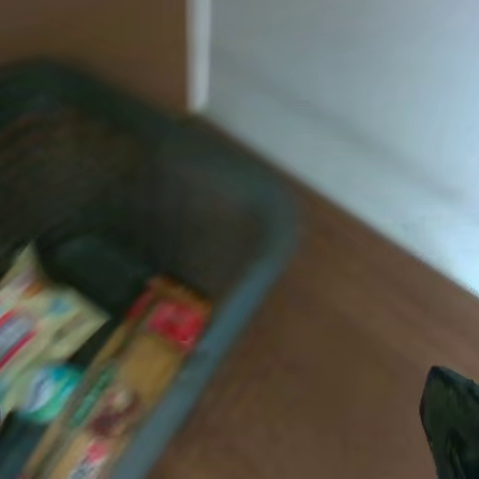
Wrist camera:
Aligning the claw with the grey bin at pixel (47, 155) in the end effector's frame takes 174 mm left and 46 mm down.
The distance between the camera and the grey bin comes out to 452 mm.
